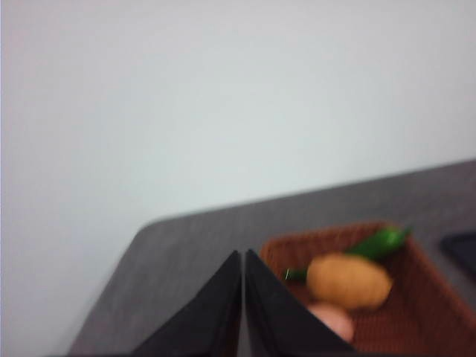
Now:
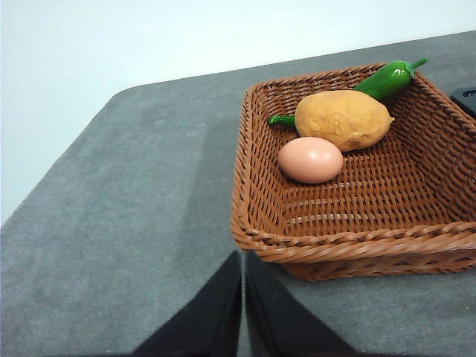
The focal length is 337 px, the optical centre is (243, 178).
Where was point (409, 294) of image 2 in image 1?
out of view
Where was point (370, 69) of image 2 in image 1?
[366, 230]
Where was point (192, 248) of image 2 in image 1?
out of view
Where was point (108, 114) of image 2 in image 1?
[134, 254]
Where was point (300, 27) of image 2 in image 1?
[301, 168]
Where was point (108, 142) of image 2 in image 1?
[137, 288]
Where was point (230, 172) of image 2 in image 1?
hidden
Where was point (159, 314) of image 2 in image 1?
out of view
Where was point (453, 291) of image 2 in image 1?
out of view
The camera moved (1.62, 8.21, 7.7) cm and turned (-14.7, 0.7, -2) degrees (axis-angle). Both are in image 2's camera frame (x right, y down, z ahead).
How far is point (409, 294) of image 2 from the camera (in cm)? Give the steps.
In image 1: out of view, so can't triangulate
Estimated depth ≈ 22.7 cm
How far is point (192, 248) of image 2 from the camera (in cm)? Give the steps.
In image 1: out of view, so can't triangulate
Estimated depth ≈ 29.4 cm
